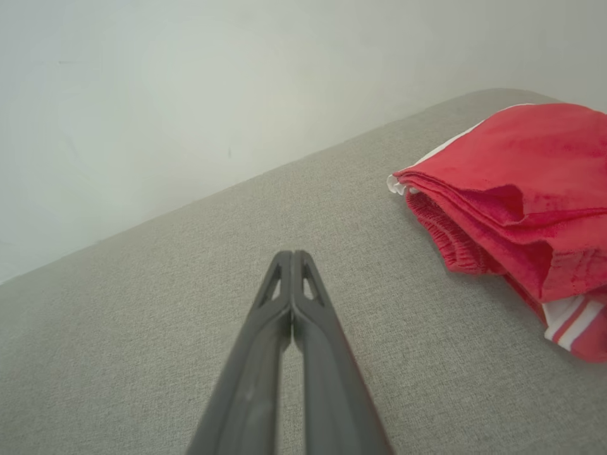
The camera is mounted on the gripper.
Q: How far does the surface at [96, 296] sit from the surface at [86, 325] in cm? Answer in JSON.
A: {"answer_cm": 4.2}
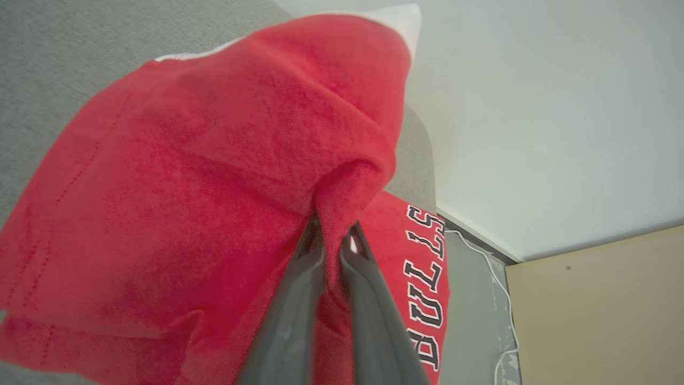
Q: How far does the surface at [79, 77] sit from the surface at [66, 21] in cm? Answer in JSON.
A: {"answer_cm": 3.3}
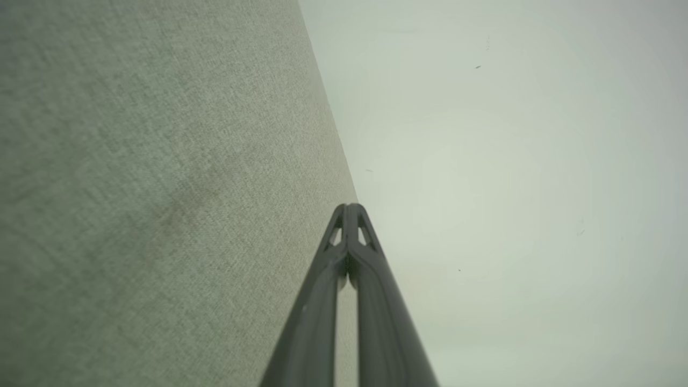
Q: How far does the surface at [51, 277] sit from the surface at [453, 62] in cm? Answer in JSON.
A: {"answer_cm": 48.8}
